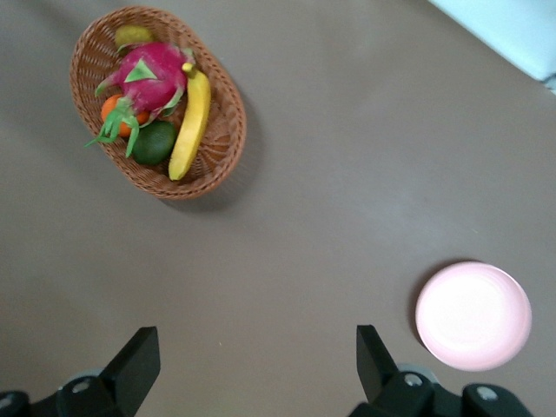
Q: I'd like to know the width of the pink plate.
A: About 20.3 centimetres
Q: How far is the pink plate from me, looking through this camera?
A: About 61.4 centimetres
